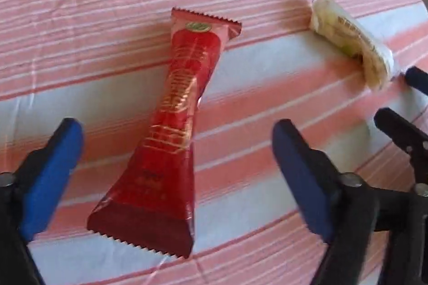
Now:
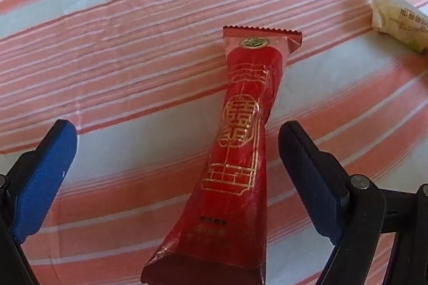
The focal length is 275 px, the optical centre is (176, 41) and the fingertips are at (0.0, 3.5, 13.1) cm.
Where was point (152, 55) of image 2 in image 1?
[105, 26]
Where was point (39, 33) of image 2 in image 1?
out of view
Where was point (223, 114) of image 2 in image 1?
[165, 84]
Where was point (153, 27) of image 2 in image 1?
[108, 0]
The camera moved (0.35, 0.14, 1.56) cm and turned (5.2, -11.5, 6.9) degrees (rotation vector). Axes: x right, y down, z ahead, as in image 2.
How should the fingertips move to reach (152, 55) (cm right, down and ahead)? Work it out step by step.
Same point in image 1: (105, 26)
Lens distortion: too large to triangulate
Depth by eye ≈ 14.1 cm
Right of the camera = (x - centre x) · depth / focal length = (152 - 176) · 14.1 / 275 = -1.2 cm
Down from the camera = (y - centre y) · depth / focal length = (55 - 41) · 14.1 / 275 = 0.7 cm
Offset = (right, down, depth) - fingertips = (-1.2, 0.7, 14.1) - (0.0, 3.5, 13.1) = (-1.2, -2.8, 1.0) cm
Between the fingers? no
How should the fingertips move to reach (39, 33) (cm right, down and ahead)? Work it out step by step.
Same point in image 1: out of view, so can't triangulate
Depth by eye ≈ 15.6 cm
Right of the camera ≈ -8.5 cm
Down from the camera ≈ -0.5 cm
Offset = (right, down, depth) - fingertips = (-8.5, -0.5, 15.6) - (0.0, 3.5, 13.1) = (-8.5, -4.0, 2.5) cm
Between the fingers? no
